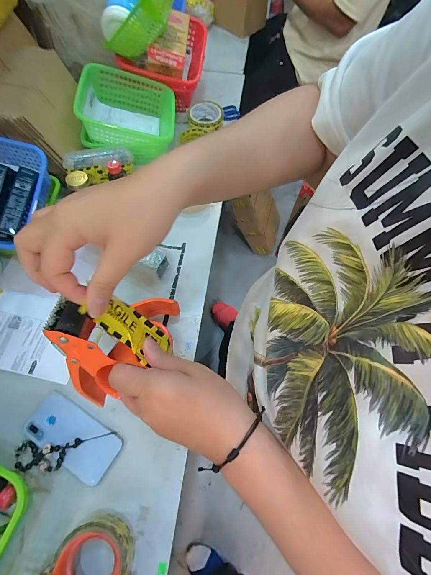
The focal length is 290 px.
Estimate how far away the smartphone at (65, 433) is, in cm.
46.5
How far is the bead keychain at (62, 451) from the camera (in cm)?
44.8
